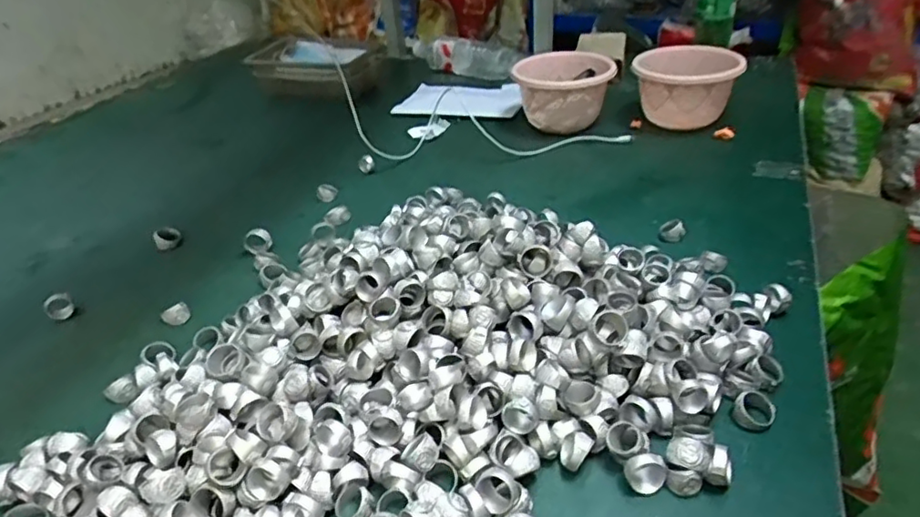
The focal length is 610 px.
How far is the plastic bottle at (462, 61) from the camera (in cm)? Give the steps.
Edge pixels: (413, 45), (516, 62)
True size ≈ 20.6 cm
Size in pixels = sqrt((516 - 413)^2 + (62 - 45)^2) = 104 px
Depth = focal length * true size / size in pixels = 610 * 20.6 / 104 = 120.8 cm
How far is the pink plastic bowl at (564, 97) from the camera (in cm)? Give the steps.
Edge pixels: (511, 72), (617, 72)
True size ≈ 16.4 cm
Size in pixels = 617 - 511 = 106 px
Depth = focal length * true size / size in pixels = 610 * 16.4 / 106 = 94.4 cm
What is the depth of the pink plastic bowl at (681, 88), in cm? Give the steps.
Edge pixels: (630, 67), (747, 67)
True size ≈ 18.9 cm
Size in pixels = 747 - 630 = 117 px
Depth = focal length * true size / size in pixels = 610 * 18.9 / 117 = 98.5 cm
